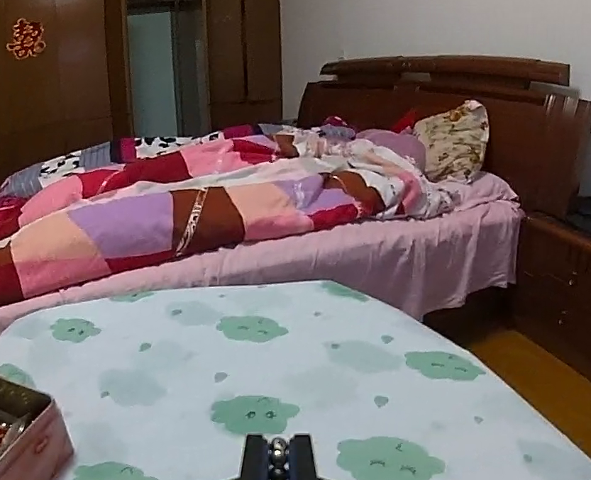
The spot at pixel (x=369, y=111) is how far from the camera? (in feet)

7.7

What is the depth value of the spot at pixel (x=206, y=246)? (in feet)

3.4

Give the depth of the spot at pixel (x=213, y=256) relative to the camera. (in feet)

3.4

